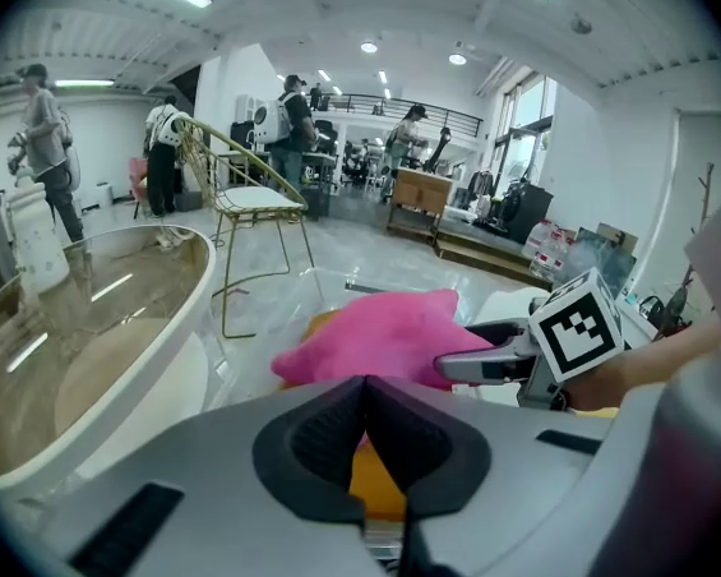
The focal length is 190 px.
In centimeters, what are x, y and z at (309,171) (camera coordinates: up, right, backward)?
(146.5, -64.8, -213.7)

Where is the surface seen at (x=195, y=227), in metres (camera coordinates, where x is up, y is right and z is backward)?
(0.602, -1.704, -1.575)

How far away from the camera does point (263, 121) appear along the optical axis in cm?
140.2

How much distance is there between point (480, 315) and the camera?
1.958 feet

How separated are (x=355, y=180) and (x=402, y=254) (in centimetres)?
371.0

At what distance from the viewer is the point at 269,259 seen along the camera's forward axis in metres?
1.25

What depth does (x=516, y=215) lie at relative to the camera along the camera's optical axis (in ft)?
7.30

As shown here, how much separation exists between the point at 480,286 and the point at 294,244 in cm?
159.7

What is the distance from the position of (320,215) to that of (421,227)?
134.8 cm

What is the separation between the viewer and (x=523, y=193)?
6.718ft

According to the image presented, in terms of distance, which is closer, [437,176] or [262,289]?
[262,289]

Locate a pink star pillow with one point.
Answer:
(379, 341)

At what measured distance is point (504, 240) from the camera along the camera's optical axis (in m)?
2.16

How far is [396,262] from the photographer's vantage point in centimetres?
156.7

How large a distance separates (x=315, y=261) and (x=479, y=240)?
1.94m

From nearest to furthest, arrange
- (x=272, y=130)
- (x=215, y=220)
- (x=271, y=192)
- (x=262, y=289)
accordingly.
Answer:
(x=271, y=192)
(x=262, y=289)
(x=272, y=130)
(x=215, y=220)

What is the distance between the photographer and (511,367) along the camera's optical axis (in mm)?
164

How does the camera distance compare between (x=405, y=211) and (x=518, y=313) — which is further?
(x=405, y=211)
